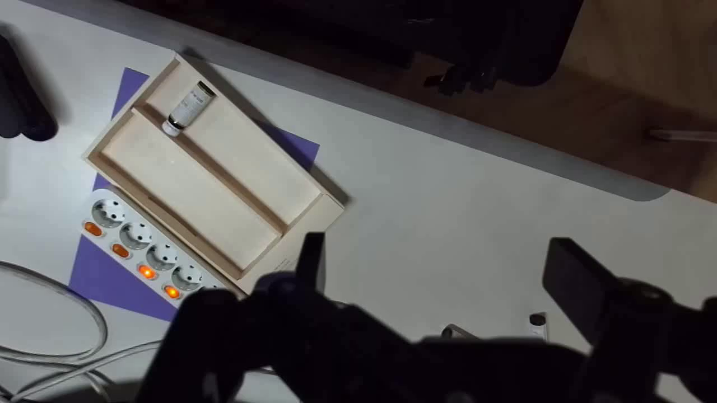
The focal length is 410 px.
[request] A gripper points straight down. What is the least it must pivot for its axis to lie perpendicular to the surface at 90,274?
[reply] Approx. 1°
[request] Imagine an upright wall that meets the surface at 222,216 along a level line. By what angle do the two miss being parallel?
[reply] Approx. 89°
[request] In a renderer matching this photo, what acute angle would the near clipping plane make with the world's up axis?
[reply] Approx. 73°
